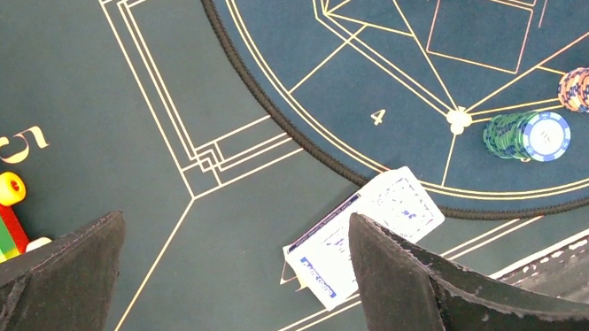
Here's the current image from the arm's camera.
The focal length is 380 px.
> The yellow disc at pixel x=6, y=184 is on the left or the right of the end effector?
left
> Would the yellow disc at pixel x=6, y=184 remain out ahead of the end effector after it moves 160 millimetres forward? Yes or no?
no
